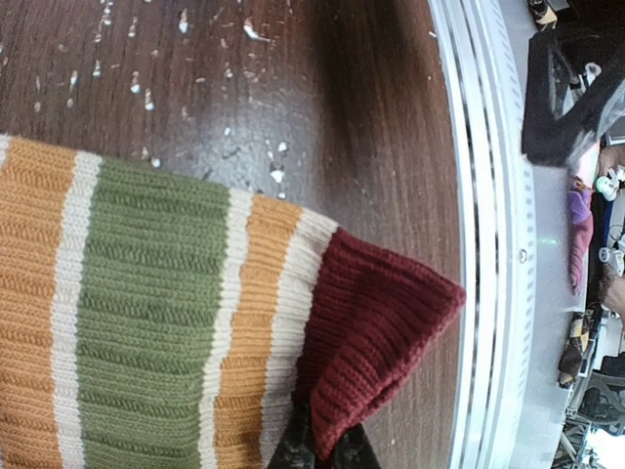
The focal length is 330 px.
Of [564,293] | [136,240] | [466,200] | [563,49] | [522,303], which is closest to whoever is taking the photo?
[136,240]

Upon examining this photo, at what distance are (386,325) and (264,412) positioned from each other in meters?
0.04

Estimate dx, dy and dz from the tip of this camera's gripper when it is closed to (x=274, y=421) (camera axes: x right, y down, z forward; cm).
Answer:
(-1.5, -0.1, -0.6)

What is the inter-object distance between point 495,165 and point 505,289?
83 millimetres

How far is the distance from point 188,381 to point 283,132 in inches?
2.89

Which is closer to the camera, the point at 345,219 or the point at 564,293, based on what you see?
the point at 345,219

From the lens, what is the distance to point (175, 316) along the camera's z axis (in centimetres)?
6.8

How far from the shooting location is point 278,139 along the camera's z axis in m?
0.09

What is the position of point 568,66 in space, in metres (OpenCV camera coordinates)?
(0.096, -0.069, 0.090)

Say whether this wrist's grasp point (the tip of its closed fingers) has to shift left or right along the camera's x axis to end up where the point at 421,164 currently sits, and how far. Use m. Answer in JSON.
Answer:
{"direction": "right", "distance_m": 0.043}

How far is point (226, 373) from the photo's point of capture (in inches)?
3.04

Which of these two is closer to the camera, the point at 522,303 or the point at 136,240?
the point at 136,240

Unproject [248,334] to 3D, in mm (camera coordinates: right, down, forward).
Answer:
(-19, 23, 81)

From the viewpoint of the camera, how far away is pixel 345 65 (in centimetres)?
10.9

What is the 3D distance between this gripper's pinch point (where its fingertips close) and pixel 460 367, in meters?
0.11

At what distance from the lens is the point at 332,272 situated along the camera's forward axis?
0.09 meters

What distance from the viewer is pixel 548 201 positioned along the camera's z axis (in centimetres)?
26.8

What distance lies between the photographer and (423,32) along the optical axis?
14.3 centimetres

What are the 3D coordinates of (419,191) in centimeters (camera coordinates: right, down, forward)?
(4.2, -2.2, 13.6)

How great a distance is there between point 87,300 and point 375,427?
117mm

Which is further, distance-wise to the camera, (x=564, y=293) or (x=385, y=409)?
(x=564, y=293)

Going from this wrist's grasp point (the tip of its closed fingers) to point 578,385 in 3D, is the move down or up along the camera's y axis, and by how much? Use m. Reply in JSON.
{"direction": "down", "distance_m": 0.251}

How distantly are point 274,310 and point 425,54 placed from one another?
143 millimetres

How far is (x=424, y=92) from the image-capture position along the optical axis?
14.0 cm

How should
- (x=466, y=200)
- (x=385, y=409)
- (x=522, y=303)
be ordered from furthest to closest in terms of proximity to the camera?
(x=522, y=303) → (x=466, y=200) → (x=385, y=409)

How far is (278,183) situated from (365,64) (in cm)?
6.4

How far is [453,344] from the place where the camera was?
158 mm
